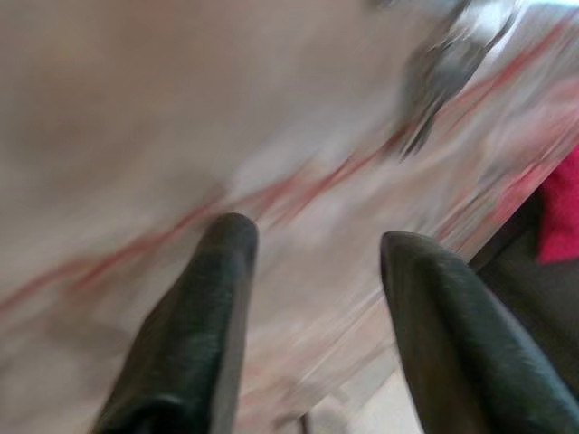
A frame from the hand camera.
Q: What distance separates the point at (485, 155) from the camera? No need to be exact.
A: 22 centimetres.
Q: Depth estimate for the point at (36, 312), please. No need to be exact.
A: 8 centimetres.
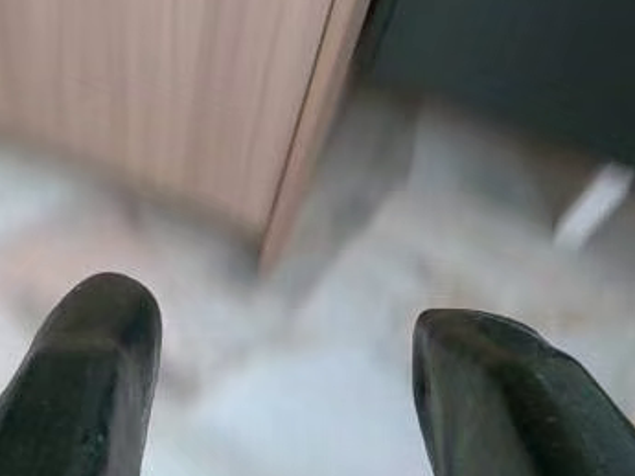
Q: What distance separates the point at (367, 247) from the camera? No need to be exact.
A: 103 centimetres.
Q: Depth estimate for the point at (98, 423), please. No need to be exact.
A: 6 centimetres.
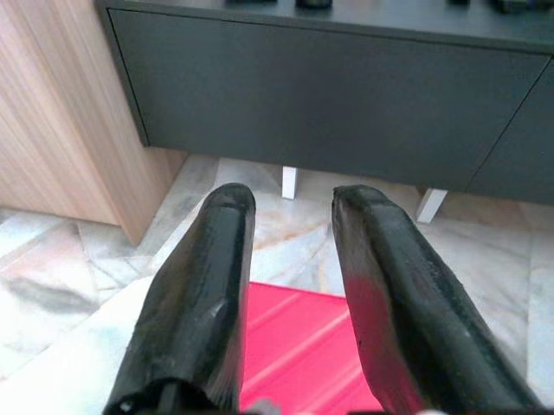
Q: What distance separates the point at (242, 48) from the camera? No need to be exact.
A: 65 centimetres.
Q: Depth estimate for the point at (26, 299), please. No need to be exact.
A: 84 centimetres.
